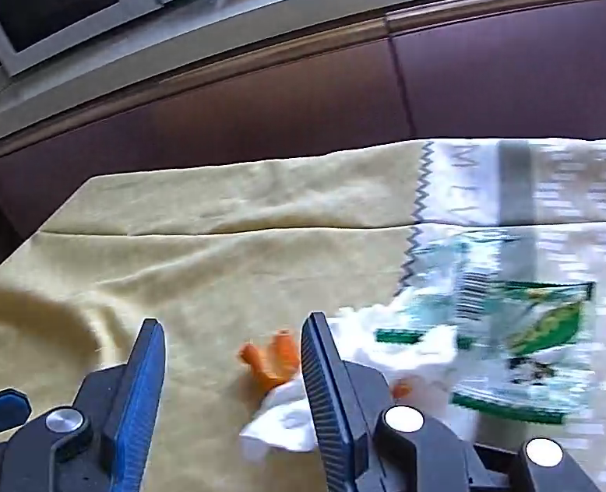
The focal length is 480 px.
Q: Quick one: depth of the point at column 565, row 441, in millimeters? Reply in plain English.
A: Around 166 mm.
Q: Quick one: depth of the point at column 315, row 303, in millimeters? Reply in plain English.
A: Around 266 mm.
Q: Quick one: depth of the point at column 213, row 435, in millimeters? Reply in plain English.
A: Around 220 mm.
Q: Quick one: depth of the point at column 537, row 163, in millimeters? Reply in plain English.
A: Around 277 mm.
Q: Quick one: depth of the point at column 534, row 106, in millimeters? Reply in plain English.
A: Around 546 mm.
